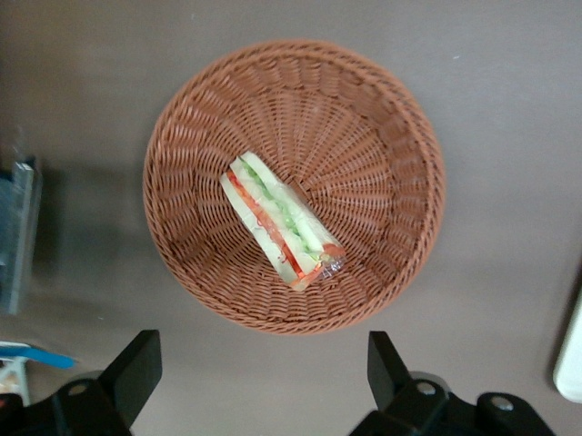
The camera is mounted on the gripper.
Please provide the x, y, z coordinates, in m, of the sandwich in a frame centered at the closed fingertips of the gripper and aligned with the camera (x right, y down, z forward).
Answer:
0.003, -0.053, 0.143
